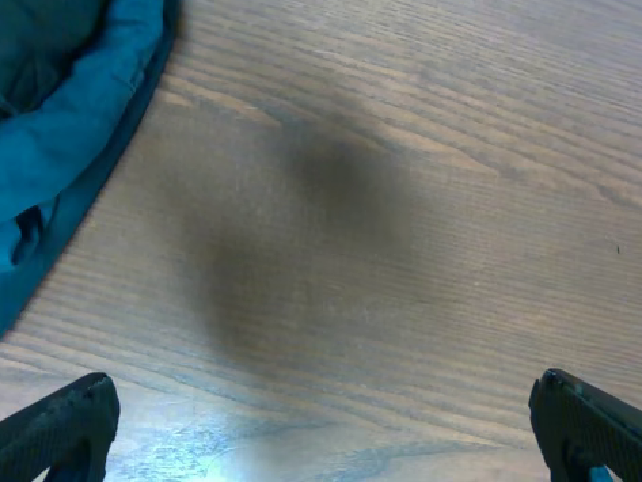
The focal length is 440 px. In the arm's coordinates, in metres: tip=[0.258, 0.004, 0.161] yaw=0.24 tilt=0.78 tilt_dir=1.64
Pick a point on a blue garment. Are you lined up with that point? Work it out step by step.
Blue garment: pixel (11, 183)
Going straight down, the gripper lands at: (273, 383)
Gap right in the image ≈ -0.132 m
Gap up in the image ≈ 0.090 m
Image right, in the arm's axes = (cos(yaw), sin(yaw)) = (cos(0.24), sin(0.24)) = (0.971, 0.238)
Image up, in the arm's axes = (-sin(yaw), cos(yaw)) = (-0.238, 0.971)
Move = gap right × image right + gap up × image up = -0.132 × (0.971, 0.238) + 0.090 × (-0.238, 0.971) = (-0.150, 0.056) m
Goal = tip + move = (0.258, 0.004) + (-0.150, 0.056) = (0.108, 0.060) m
Length of the move = √((-0.150)² + 0.056²) = 0.160 m
Lined up (within 0.02 m)? 0.160 ≥ 0.02, so no
